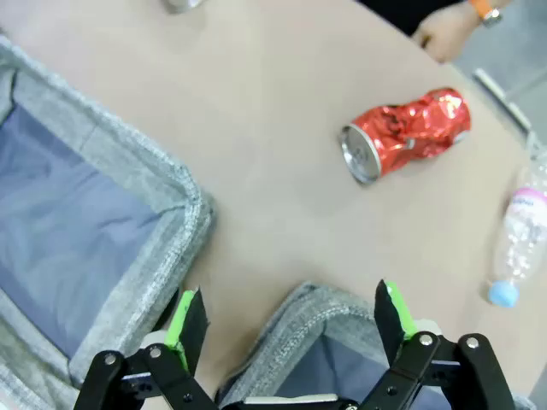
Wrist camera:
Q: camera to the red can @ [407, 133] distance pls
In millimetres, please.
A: It's 229 millimetres away.
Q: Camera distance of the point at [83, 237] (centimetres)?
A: 22.7 centimetres or so.
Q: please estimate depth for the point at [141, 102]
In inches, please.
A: Somewhere near 9.9 inches.
